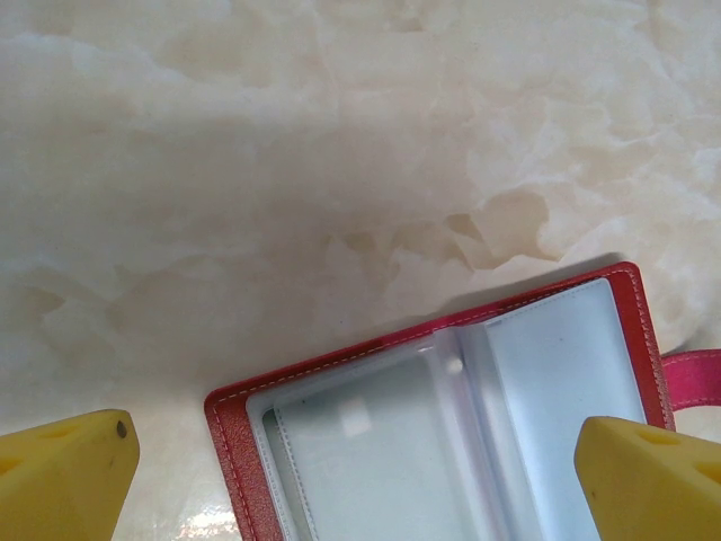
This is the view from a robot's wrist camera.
| lateral correction for the red cover seen at (229, 422) (m) | left by 0.04 |
| distance, fingertips to the wallet (m) | 0.06 |
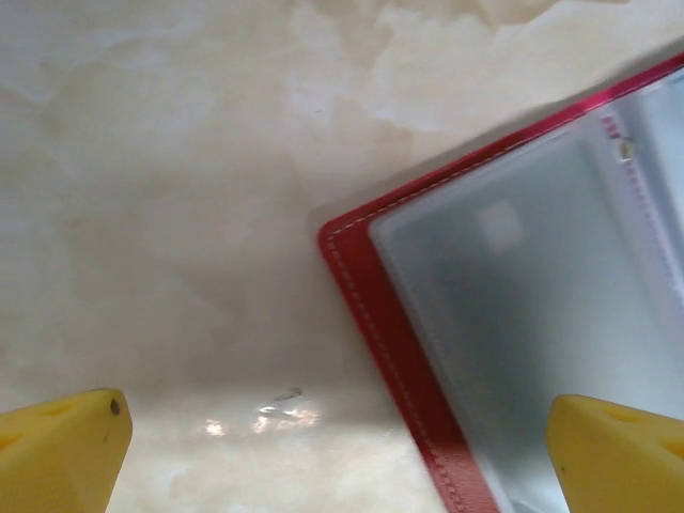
| lateral correction for the card holder seen at (511, 280) (m) | right by 0.05 |
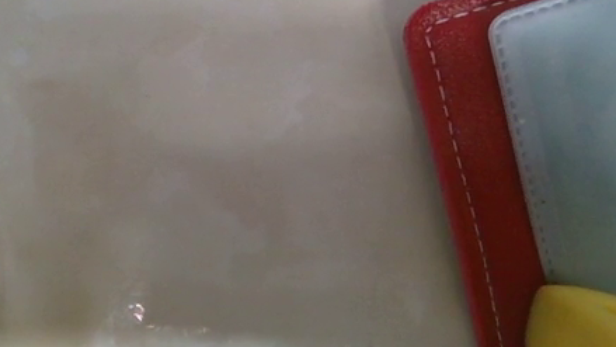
| lateral correction for the red card holder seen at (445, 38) (m) | right by 0.03 |
